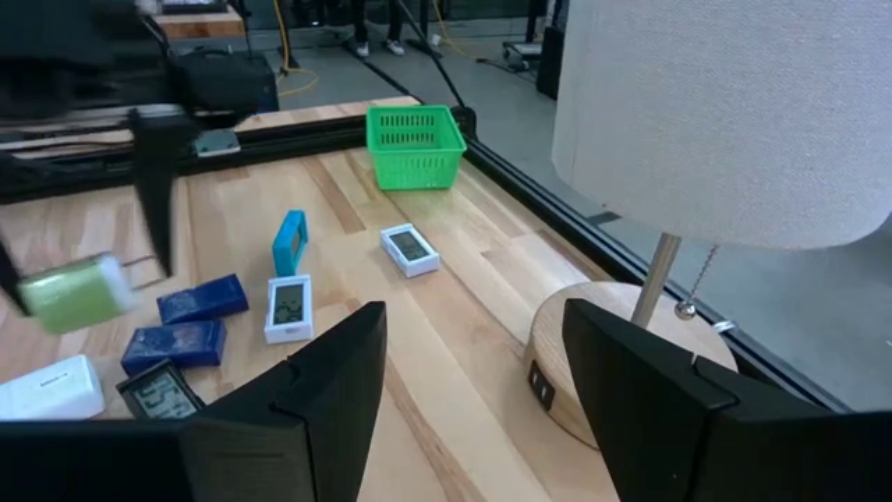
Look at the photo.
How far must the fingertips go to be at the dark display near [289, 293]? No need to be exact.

301 millimeters

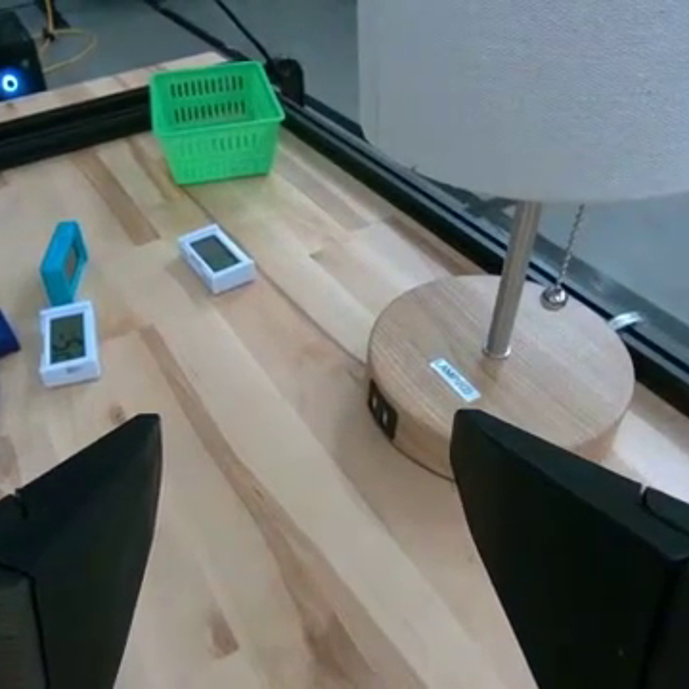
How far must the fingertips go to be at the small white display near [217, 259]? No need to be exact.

360 millimeters

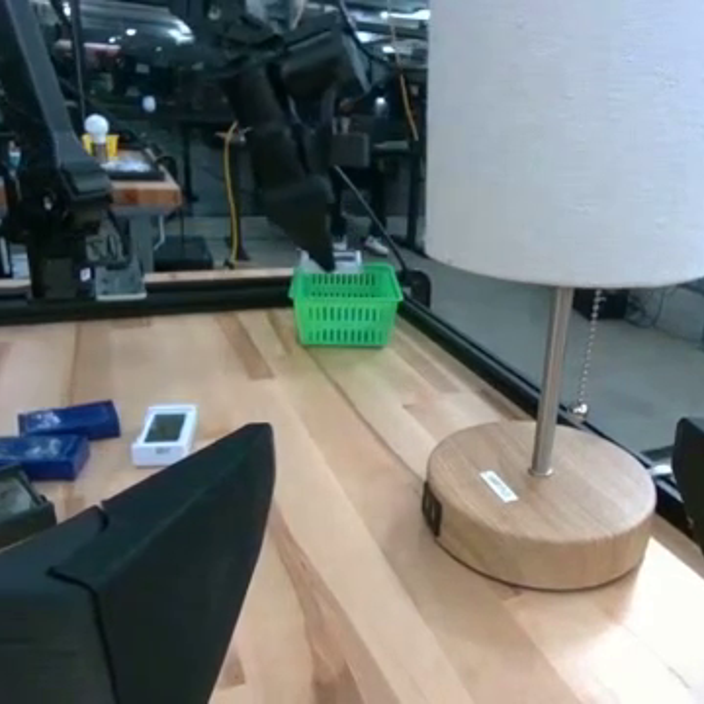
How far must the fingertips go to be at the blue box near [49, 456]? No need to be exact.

387 millimeters

